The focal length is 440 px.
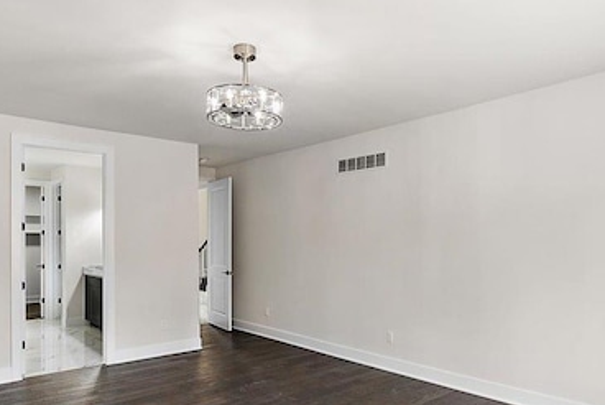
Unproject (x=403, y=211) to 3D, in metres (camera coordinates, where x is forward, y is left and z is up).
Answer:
(4.68, -1.09, -0.11)

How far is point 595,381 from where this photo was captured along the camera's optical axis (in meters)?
3.11

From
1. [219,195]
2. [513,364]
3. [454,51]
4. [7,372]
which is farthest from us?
[219,195]

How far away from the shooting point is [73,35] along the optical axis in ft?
9.61

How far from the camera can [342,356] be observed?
205 inches

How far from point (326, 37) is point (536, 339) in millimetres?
2879

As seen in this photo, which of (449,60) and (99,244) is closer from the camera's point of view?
(449,60)

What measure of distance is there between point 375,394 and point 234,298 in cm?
371

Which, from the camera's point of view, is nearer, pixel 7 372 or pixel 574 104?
pixel 574 104

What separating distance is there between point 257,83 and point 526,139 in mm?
2288

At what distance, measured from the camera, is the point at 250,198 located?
6.89 metres

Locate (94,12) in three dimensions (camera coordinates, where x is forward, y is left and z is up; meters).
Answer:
(2.64, 1.13, 1.03)

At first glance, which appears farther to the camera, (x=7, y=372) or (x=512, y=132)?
(x=7, y=372)

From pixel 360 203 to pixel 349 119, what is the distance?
1.02m

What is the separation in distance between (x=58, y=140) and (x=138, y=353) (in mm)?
2550

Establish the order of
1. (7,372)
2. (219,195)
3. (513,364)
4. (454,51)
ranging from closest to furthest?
1. (454,51)
2. (513,364)
3. (7,372)
4. (219,195)

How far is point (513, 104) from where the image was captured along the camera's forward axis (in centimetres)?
382

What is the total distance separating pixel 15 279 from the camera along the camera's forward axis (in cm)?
467

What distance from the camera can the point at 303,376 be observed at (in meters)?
4.50

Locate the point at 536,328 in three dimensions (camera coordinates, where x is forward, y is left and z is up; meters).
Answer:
(3.49, -1.96, -1.05)

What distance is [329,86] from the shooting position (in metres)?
3.72

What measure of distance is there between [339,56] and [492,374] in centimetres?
298

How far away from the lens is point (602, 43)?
2.83m
